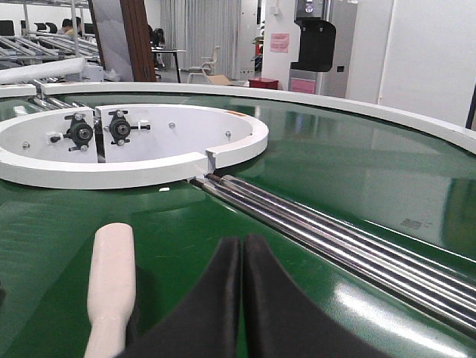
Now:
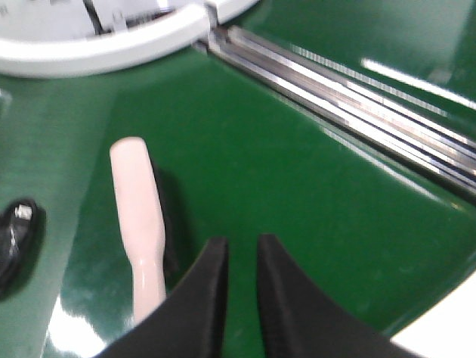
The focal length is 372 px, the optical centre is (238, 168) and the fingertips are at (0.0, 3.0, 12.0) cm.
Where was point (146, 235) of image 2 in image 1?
[115, 295]
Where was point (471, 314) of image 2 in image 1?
out of view
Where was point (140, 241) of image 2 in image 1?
[107, 300]
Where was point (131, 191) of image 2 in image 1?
[109, 262]
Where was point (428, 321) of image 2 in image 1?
out of view
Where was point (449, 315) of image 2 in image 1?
out of view
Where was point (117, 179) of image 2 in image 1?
[96, 252]
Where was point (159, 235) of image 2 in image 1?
[129, 299]
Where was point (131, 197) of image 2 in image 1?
[107, 266]
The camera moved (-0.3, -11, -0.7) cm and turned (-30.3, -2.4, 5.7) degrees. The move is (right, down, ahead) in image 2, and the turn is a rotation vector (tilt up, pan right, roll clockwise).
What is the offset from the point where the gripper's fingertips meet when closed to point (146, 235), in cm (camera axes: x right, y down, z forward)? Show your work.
In image 1: (115, 295)
Lens distortion: small
Without the rotation = (115, 295) rotated by (30.3, 2.4, -5.7) degrees = (140, 103)
Parallax in y = 103 - 235 = -132 px
Pixels from centre = 103 - 168 = -65 px
Depth = (focal length * move down - pixels from centre * move ahead) / parallax = (372 * (-11) - (-65) * (-0.7)) / (-132) = (-4092 - 45.5) / (-132) = -4137.5 / (-132) = 31.3 cm
Right of the camera = (x - centre x) * depth / focal length = (146 - 238) * 31.3 / 372 = -7.7 cm
Down from the camera = (y - centre y) * depth / focal length = (235 - 168) * 31.3 / 372 = 5.6 cm
Offset = (right, down, depth) - fingertips = (-7.7, 5.6, 31.3) - (0.0, 3.0, 12.0) = (-7.7, 2.6, 19.3) cm
Would closing now pinch that exact spot? no
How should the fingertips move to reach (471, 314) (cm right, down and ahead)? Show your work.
In image 1: out of view, so can't triangulate
Estimated depth: about 29.2 cm
Right of the camera: about 18.1 cm
Down from the camera: about 11.4 cm
Offset = (right, down, depth) - fingertips = (18.1, 11.4, 29.2) - (0.0, 3.0, 12.0) = (18.1, 8.4, 17.2) cm
Would closing now pinch that exact spot? no
